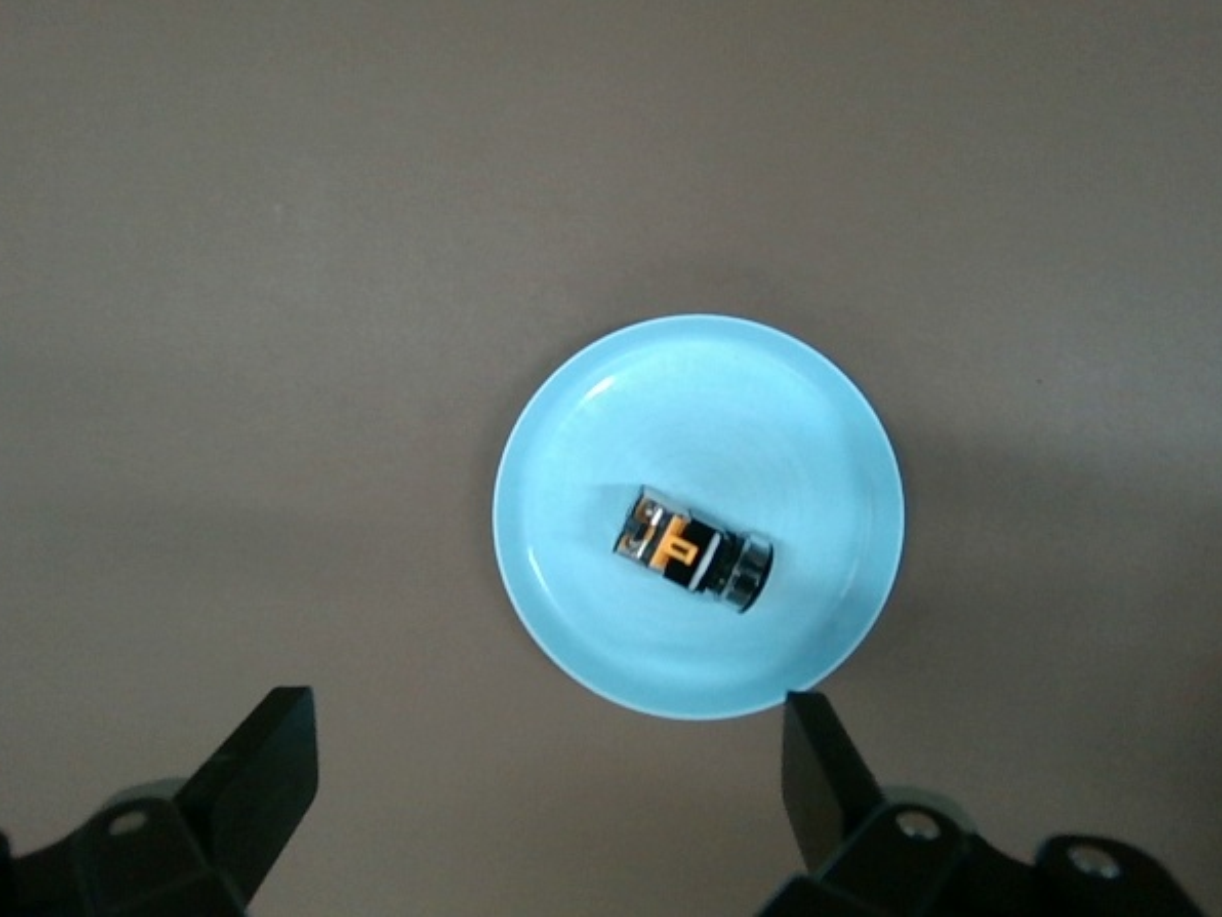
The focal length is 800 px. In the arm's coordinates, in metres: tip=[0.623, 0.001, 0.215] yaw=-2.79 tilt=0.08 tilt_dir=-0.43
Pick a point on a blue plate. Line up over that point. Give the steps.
Blue plate: at (718, 413)
Going straight down, the gripper lands at: (605, 550)
Gap right in the picture ~ 0.054 m
Gap up in the picture ~ 0.065 m
Picture right, in the arm's axes = (cos(yaw), sin(yaw)) = (cos(-2.79), sin(-2.79)) = (-0.939, -0.344)
Picture up, in the arm's axes = (-sin(yaw), cos(yaw)) = (0.344, -0.939)
Move = gap right * picture right + gap up * picture up = 0.054 * (-0.939, -0.344) + 0.065 * (0.344, -0.939) = (-0.028, -0.080) m
Goal = tip + move = (0.623, 0.001) + (-0.028, -0.080) = (0.595, -0.079) m
Length of the move = sqrt((-0.028)**2 + (-0.080)**2) = 0.085 m
Lined up already (within 0.02 m)? 0.085 >= 0.02, so no
